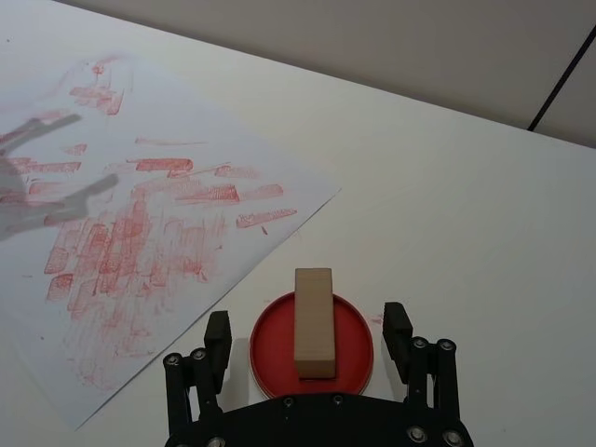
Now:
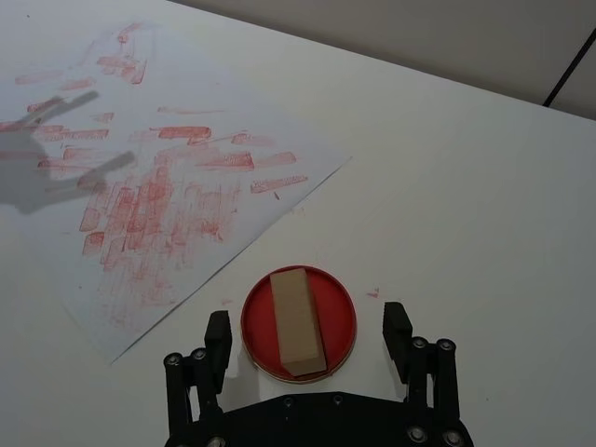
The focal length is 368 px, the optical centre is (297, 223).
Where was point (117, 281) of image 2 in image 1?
[87, 330]
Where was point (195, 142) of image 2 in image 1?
[175, 174]
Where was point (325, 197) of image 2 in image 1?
[316, 231]
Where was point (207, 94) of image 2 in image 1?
[188, 125]
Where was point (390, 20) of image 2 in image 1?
[374, 53]
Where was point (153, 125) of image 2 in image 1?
[130, 157]
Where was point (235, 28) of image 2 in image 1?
[216, 59]
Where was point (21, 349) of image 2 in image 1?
out of view
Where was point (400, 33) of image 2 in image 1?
[384, 64]
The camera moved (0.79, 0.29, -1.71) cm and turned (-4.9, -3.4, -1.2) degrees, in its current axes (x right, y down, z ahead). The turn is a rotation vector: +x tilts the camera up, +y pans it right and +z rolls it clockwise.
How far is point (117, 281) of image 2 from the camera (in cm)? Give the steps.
Same point in image 1: (87, 330)
Lens distortion: small
Without the rotation = (87, 330) rotated by (4.9, 3.4, 1.2) degrees = (117, 290)
Parallax in y = 290 - 281 = 9 px, too small to triangulate
Estimated depth ≈ 24.2 cm
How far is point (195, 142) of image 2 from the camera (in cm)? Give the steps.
Same point in image 1: (175, 174)
Lens distortion: small
Without the rotation = (175, 174) rotated by (4.9, 3.4, 1.2) degrees = (199, 140)
Parallax in x = 199 - 195 = 4 px, too small to triangulate
Estimated depth ≈ 28.9 cm
